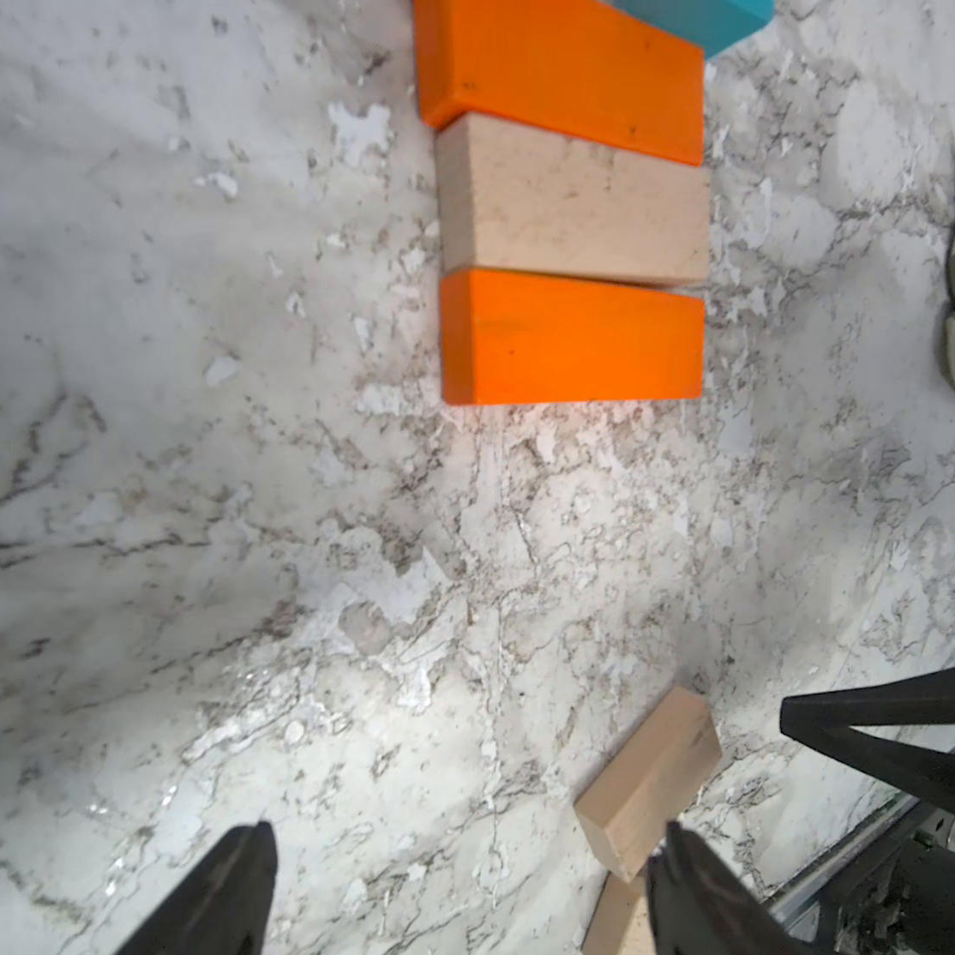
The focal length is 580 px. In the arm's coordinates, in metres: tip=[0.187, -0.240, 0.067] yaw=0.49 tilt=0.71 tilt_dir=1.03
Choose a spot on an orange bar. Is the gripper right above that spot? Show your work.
Orange bar: pixel (560, 66)
Where the gripper would land: (319, 722)
Offset right in the picture ≈ 0.058 m
Offset up in the picture ≈ 0.147 m
Picture right, in the arm's axes = (cos(yaw), sin(yaw)) = (cos(0.49), sin(0.49)) = (0.882, 0.471)
Picture up, in the arm's axes = (-sin(yaw), cos(yaw)) = (-0.471, 0.882)
Move = offset right × picture right + offset up × picture up = 0.058 × (0.882, 0.471) + 0.147 × (-0.471, 0.882) = (-0.018, 0.157) m
Target = tip + move = (0.187, -0.240) + (-0.018, 0.157) = (0.169, -0.083) m
Length of the move = √((-0.018)² + 0.157²) = 0.158 m
Lined up (within 0.02 m)? 0.158 ≥ 0.02, so no
